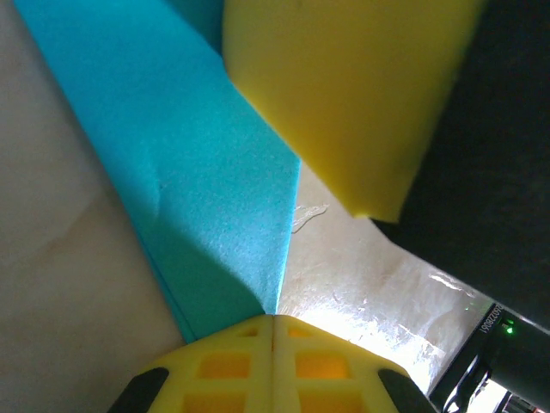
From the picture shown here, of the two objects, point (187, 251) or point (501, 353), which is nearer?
point (187, 251)

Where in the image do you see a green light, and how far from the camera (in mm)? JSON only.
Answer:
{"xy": [509, 329], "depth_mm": 294}

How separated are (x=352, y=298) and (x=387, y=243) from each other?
0.080 feet

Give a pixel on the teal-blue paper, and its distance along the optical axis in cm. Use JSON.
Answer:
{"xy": [198, 189], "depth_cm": 6.6}

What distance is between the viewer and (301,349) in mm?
73

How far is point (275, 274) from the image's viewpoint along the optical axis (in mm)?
88

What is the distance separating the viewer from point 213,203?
0.227ft

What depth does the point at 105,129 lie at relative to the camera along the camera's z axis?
0.052 m

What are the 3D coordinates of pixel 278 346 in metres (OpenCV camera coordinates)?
(0.002, 0.030, 0.073)

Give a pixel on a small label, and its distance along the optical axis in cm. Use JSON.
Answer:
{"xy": [485, 327], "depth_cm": 29.3}

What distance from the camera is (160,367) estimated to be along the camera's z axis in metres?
0.065

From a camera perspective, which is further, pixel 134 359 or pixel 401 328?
pixel 401 328

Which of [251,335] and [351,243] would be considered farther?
[351,243]

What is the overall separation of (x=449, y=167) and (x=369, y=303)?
108 mm

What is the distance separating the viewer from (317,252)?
9.9cm

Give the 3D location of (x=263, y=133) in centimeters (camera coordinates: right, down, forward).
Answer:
(-0.1, -1.6, 7.2)

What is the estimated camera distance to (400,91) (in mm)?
33

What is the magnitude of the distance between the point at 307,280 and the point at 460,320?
0.643 feet

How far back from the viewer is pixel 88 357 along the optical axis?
0.205 feet

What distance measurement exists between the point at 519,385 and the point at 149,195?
349mm
